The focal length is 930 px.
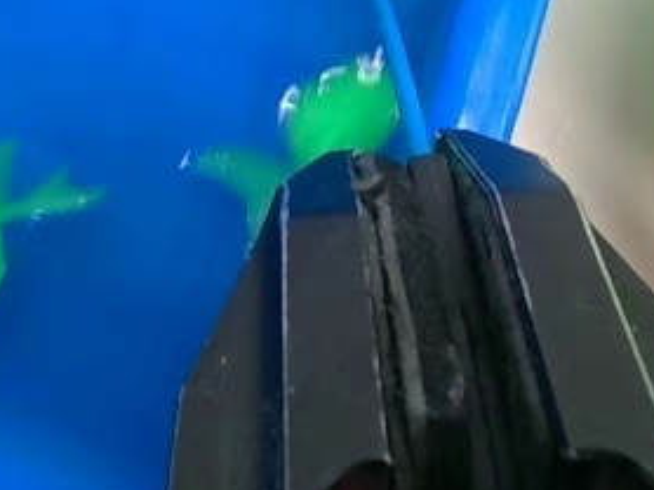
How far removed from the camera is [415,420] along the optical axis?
0.064m

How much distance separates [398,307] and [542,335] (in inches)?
0.48

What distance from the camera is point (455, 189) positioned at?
0.081 meters

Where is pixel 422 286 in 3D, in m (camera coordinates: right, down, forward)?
(0.007, 0.003, 0.072)

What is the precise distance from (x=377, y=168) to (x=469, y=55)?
3.4 centimetres

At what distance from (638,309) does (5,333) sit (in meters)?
0.124

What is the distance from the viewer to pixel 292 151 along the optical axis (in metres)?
0.159

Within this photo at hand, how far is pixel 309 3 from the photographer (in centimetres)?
16.9

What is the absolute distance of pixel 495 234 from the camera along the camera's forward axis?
69 mm

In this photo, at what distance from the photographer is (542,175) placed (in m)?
0.076

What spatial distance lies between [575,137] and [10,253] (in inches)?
4.24

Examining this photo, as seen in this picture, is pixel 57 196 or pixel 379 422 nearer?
pixel 379 422

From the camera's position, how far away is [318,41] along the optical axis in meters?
0.168

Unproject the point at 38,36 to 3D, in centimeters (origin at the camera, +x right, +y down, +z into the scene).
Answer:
(-5.6, -4.0, 17.5)

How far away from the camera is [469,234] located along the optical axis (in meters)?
0.074

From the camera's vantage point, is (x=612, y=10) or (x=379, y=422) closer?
(x=379, y=422)

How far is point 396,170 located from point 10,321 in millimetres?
101

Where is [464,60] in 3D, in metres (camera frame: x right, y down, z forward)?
(0.017, -0.022, 0.110)

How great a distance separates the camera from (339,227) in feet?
0.237
